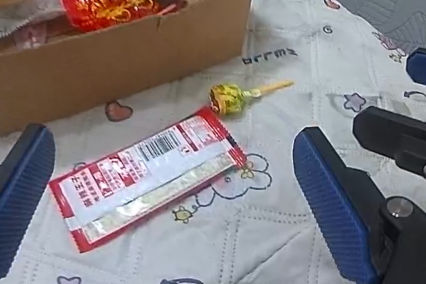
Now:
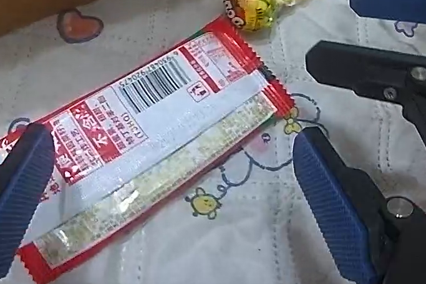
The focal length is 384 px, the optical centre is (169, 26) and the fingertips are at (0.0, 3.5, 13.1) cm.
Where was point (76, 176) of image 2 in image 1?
[109, 193]
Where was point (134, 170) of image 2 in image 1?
[141, 191]
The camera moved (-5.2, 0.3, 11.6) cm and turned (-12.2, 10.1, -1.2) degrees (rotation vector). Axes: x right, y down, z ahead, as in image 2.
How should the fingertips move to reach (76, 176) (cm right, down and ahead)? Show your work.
In image 1: (109, 193)
Lens distortion: too large to triangulate
Depth by eye ~ 13.6 cm
Right of the camera ~ -3.6 cm
Down from the camera ~ 5.7 cm
From the fingertips = (right, down, depth) - fingertips = (-3.6, 5.7, 13.6) - (0.0, 3.5, 13.1) = (-3.6, 2.2, 0.5) cm
Would the fingertips close on that exact spot? no
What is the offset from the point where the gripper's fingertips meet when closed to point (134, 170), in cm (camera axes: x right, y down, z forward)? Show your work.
In image 1: (141, 191)
Lens distortion: too large to triangulate
Depth by eye ~ 14.2 cm
Right of the camera ~ -1.4 cm
Down from the camera ~ 5.6 cm
From the fingertips = (right, down, depth) - fingertips = (-1.4, 5.6, 14.2) - (0.0, 3.5, 13.1) = (-1.4, 2.1, 1.1) cm
Would the fingertips close on that exact spot? no
